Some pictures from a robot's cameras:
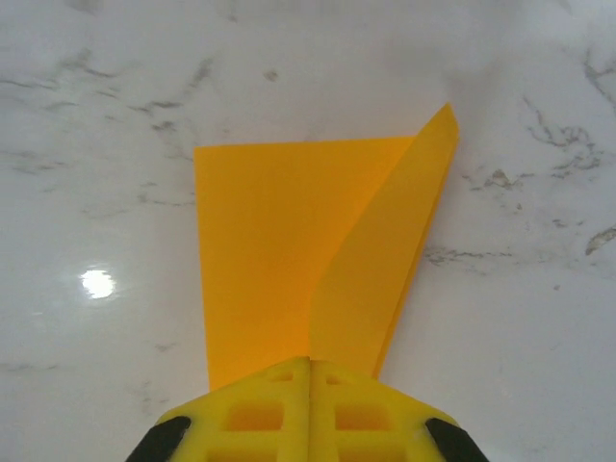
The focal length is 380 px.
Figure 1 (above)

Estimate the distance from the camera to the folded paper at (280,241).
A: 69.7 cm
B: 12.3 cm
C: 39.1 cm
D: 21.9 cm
B

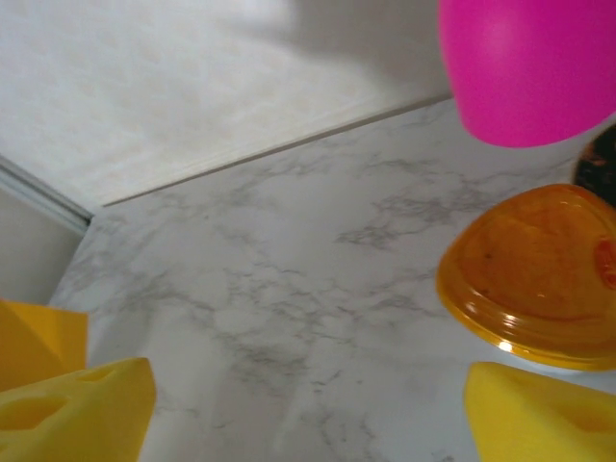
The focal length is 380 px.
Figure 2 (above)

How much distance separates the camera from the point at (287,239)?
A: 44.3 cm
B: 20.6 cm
A

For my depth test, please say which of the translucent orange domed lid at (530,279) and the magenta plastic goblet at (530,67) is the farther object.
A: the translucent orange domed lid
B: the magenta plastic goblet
A

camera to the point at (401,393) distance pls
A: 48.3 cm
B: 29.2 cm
B

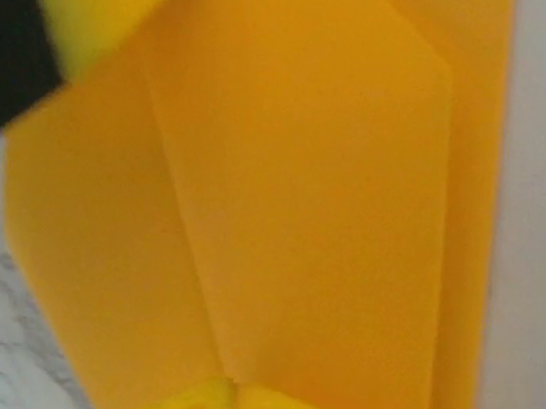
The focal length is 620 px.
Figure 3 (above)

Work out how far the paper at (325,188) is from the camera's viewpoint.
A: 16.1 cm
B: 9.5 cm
B

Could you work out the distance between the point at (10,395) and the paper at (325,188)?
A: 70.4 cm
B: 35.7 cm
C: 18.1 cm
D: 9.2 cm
D

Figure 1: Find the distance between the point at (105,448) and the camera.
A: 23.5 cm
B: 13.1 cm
B

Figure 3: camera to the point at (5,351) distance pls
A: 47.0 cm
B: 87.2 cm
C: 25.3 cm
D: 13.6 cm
D

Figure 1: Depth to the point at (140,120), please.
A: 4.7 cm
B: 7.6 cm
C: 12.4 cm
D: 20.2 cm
C

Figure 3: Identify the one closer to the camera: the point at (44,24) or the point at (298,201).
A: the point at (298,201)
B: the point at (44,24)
B

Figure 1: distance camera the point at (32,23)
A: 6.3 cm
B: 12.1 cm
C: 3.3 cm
B

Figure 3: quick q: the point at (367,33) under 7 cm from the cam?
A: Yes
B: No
B

